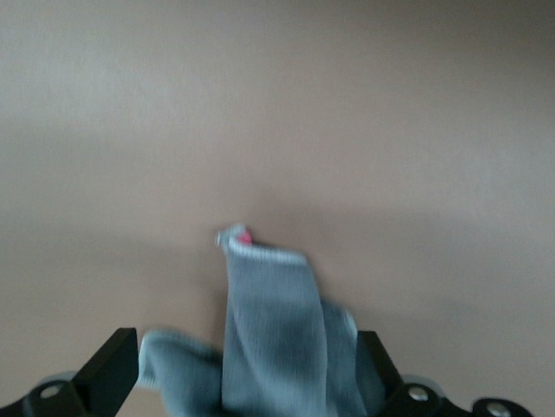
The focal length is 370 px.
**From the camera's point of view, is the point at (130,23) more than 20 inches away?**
nope

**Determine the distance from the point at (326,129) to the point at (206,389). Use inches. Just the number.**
8.2

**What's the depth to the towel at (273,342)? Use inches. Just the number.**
10.0

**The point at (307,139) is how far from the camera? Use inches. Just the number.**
10.7

